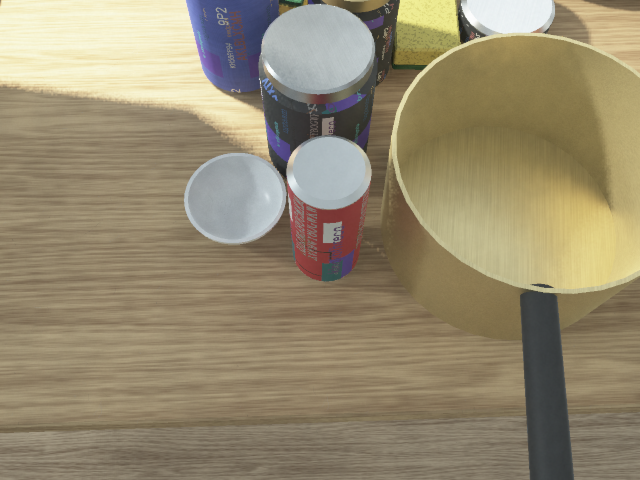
Of the can at [327, 205] and the bowl at [235, 198], the camera is farther from the bowl.
Looking through the camera, the pot at [518, 203] is about 53.8 cm away.
By my estimate, the surface at [354, 125] is 47.4 cm from the camera.
Measured from the camera, the closer of the surface at [122, 443] and the jar at [316, 79] is the jar at [316, 79].
The vector from the bowl at [235, 198] to the can at [327, 205] has a length of 16.4 cm.
